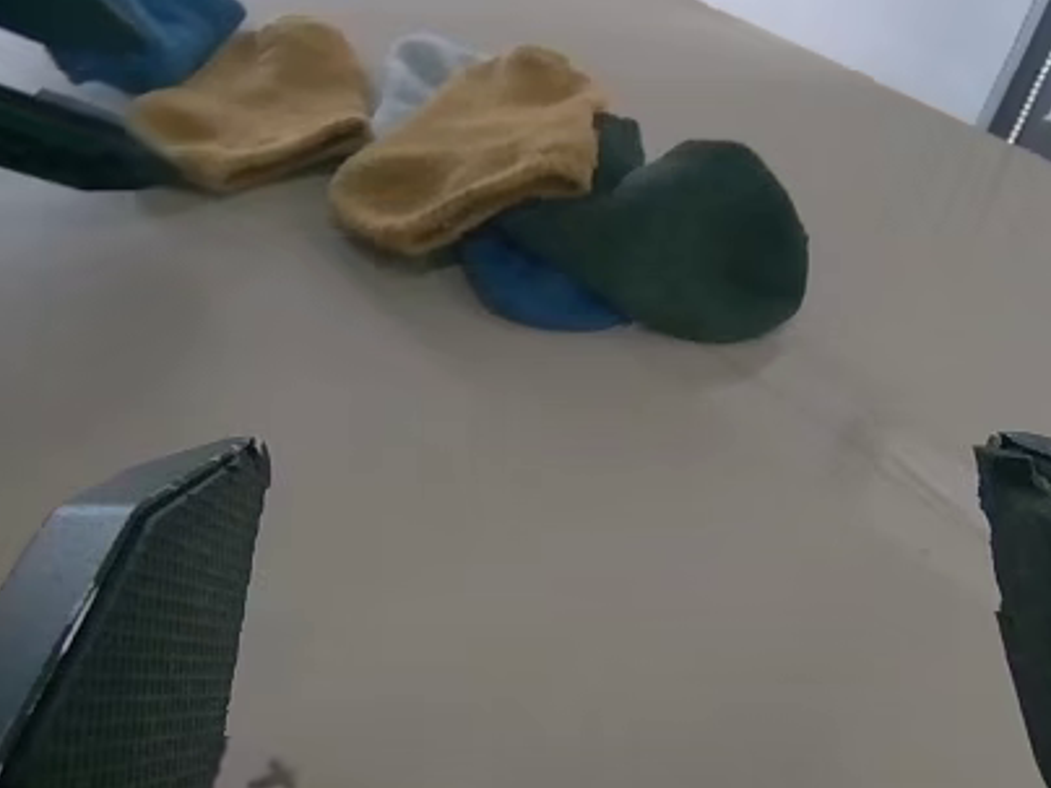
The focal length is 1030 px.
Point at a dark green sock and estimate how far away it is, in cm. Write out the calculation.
Pixel: (688, 243)
Opposite edges: (598, 174), (799, 303)
Apparent size = √((799 − 598)² + (303 − 174)²) = 239 px
True size ≈ 8.6 cm
Depth = focal length × true size / apparent size = 1030 × 8.6 / 239 = 37.1 cm
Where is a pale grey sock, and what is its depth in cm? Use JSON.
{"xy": [422, 61], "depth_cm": 49.4}
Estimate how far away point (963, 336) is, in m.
0.411
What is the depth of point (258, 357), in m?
0.305
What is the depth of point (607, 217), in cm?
35.8
